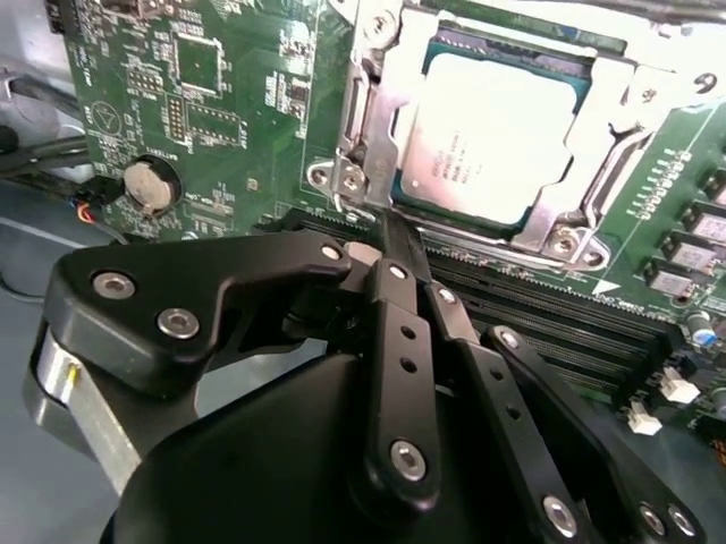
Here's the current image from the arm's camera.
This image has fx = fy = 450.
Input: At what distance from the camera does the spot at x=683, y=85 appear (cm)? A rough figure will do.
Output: Approx. 11 cm.
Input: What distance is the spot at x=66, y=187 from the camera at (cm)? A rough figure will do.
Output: Approx. 21 cm.
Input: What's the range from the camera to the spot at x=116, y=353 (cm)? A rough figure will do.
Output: Approx. 7 cm.
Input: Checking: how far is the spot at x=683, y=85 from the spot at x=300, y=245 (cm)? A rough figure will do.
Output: Approx. 10 cm.
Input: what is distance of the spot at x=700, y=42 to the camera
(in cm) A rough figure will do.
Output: Approx. 11 cm.
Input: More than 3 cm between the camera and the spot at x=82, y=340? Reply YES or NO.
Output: YES.
